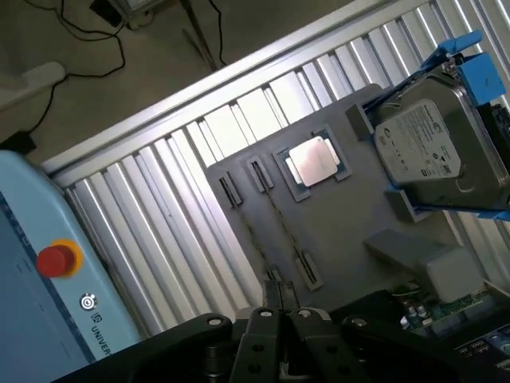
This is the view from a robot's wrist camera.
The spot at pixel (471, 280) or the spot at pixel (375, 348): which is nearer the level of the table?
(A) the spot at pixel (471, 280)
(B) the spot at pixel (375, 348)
A
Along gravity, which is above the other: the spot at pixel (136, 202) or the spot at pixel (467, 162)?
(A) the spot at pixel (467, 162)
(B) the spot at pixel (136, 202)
A
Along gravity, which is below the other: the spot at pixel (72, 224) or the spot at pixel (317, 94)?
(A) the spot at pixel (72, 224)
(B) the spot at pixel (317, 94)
B
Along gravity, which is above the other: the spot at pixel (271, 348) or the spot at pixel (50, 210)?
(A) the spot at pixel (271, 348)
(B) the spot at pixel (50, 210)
A
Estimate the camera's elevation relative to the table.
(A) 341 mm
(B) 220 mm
A
